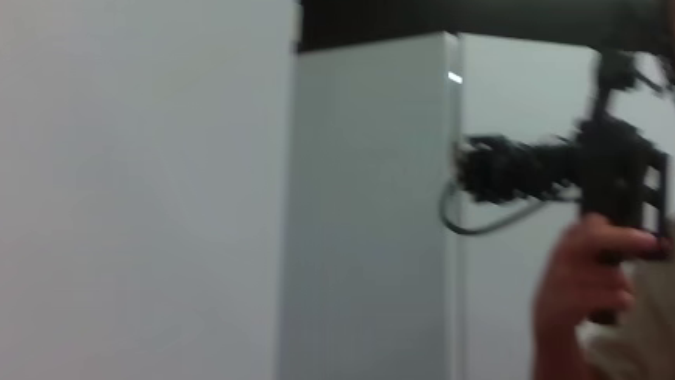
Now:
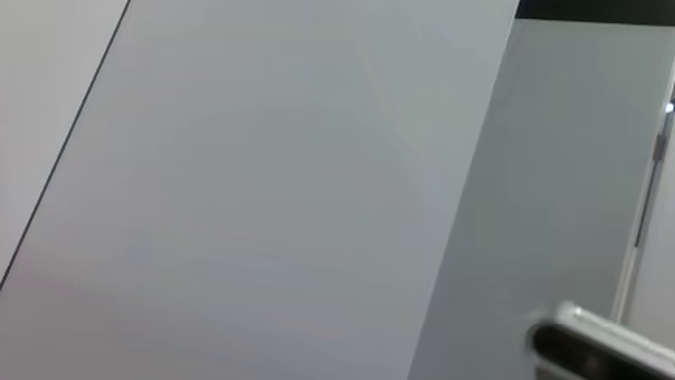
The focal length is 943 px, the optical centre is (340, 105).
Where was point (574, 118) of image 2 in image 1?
[375, 145]
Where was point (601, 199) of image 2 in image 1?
[419, 219]
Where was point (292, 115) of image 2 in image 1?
[85, 250]
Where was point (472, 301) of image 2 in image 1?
[321, 355]
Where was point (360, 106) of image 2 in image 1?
[158, 220]
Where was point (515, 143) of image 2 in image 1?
[325, 183]
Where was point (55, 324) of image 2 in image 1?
out of view
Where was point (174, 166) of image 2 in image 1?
out of view
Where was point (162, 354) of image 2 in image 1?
out of view
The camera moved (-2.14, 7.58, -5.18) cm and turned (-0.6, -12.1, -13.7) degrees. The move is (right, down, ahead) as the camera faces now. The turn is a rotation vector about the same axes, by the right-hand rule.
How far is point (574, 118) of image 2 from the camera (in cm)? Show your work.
Match in image 1: (375, 145)
Lens distortion: small
Corrected for the turn = (375, 145) rotated by (0.6, 12.1, 13.7) degrees = (567, 168)
Shift in y = 168 − 118 = 50 px
Pixels from centre = 168 − 105 = 63 px
Depth = (focal length × move down − pixels from centre × move ahead) ÷ shift = (943 × 7.58 − 63 × (-5.18)) ÷ 50 = (7147.94 − (-326.34)) ÷ 50 = 7474.28 ÷ 50 = 149.5 cm
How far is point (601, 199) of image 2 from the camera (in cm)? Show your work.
Match in image 1: (419, 219)
Lens distortion: small
Corrected for the turn = (419, 219) rotated by (0.6, 12.1, 13.7) degrees = (594, 254)
Shift in y = 254 − 199 = 55 px
Pixels from centre = 254 − 105 = 149 px
Depth = (focal length × move down − pixels from centre × move ahead) ÷ shift = (943 × 7.58 − 149 × (-5.18)) ÷ 55 = (7147.94 − (-771.82)) ÷ 55 = 7919.76 ÷ 55 = 144.0 cm
